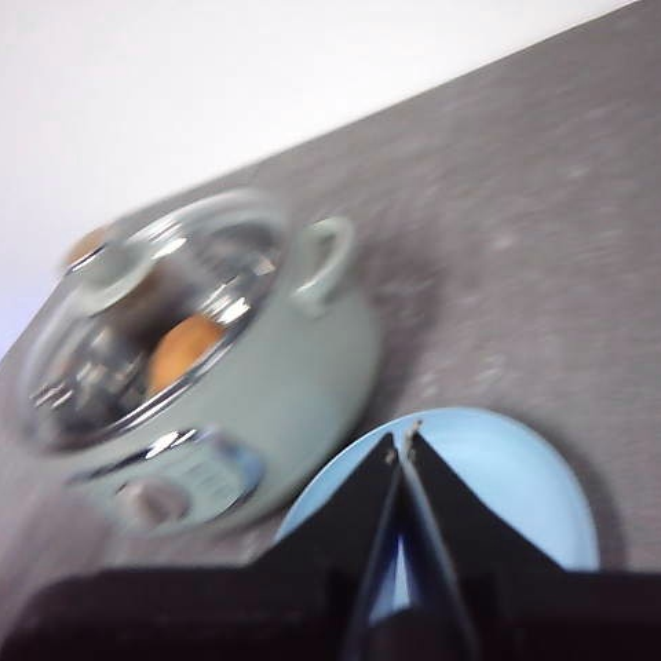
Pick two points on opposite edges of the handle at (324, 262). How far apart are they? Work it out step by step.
Real span ≈ 7.1 cm
Edge pixels: (315, 318), (333, 216)
Span in the image = sqrt((333 - 315)^2 + (318 - 216)^2) = 104 px
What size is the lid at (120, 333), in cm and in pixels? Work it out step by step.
Real span ≈ 23.0 cm
Edge pixels: (23, 415), (274, 206)
Span in the image = sqrt((274 - 23)^2 + (415 - 206)^2) = 327 px
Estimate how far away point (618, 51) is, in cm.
60.8
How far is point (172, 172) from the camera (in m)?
0.970
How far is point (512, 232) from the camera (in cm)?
51.2
